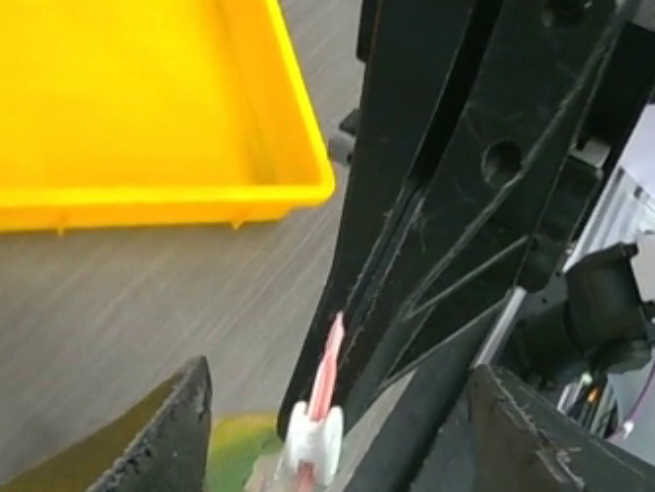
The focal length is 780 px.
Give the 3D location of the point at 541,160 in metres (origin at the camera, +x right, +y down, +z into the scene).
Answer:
(0.051, -0.020, 0.181)

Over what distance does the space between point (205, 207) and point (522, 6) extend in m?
0.390

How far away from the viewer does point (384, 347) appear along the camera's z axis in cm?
18.0

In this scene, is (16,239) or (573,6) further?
(16,239)

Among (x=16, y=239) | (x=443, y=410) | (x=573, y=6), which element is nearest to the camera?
(x=573, y=6)

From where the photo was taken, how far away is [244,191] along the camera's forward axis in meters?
0.519

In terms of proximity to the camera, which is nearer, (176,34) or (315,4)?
(176,34)

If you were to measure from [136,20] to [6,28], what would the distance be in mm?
100

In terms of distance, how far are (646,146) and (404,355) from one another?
29.14 inches

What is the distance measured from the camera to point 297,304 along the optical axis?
0.577 meters

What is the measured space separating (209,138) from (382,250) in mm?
449

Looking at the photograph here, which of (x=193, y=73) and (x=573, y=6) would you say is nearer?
(x=573, y=6)

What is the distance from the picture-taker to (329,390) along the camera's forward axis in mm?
169

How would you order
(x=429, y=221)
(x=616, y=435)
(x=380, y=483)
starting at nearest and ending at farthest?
(x=429, y=221), (x=380, y=483), (x=616, y=435)

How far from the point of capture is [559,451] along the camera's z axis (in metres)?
0.094

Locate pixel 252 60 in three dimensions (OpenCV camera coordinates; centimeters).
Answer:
(-5.9, -14.9, 62.9)

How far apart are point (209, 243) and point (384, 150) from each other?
0.403m

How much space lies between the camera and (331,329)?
175 mm

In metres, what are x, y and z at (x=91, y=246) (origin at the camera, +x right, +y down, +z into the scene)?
(-0.155, 0.001, 0.517)

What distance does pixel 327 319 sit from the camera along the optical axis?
0.175 m

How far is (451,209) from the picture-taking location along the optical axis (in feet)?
0.554

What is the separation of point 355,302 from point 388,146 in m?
0.036

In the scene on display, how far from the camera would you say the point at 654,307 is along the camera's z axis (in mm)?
532
